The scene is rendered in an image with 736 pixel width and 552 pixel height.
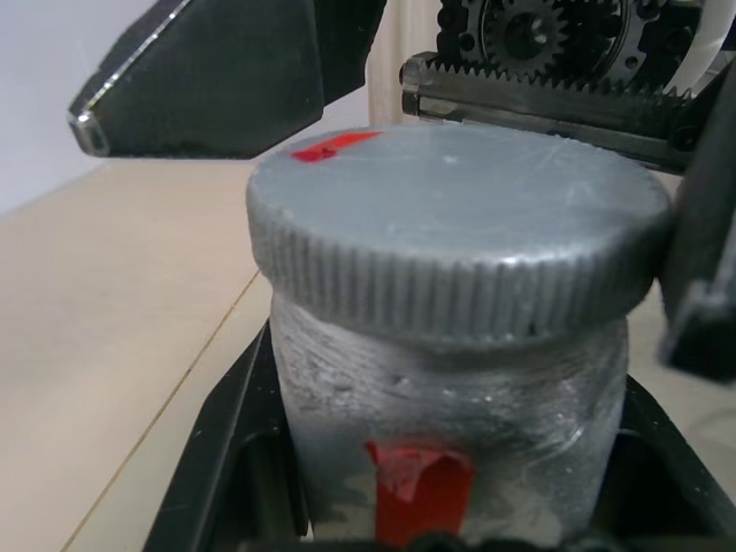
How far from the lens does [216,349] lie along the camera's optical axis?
0.316 meters

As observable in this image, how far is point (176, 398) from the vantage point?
28.0cm

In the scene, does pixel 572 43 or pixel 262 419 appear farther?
pixel 572 43

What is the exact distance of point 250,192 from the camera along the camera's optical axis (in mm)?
57

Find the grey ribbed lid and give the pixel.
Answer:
(460,224)

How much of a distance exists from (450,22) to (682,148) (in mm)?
53

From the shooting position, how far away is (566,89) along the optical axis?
8.8 cm

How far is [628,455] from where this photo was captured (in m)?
0.062

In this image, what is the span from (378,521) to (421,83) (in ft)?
0.288

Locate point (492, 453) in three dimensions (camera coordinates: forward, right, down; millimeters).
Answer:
(54, 15, 21)

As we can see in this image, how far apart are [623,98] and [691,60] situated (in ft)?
0.040

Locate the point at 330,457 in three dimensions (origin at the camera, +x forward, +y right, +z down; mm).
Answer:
(58, -5, 23)

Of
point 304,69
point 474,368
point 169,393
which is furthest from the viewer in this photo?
point 169,393

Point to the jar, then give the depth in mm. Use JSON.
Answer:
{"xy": [451, 429], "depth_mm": 53}

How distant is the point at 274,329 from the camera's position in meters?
0.062

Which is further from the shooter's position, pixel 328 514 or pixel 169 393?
pixel 169 393

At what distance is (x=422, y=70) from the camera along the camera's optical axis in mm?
101

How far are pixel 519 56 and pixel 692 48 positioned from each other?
0.098 ft

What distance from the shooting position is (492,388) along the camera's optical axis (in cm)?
5.2
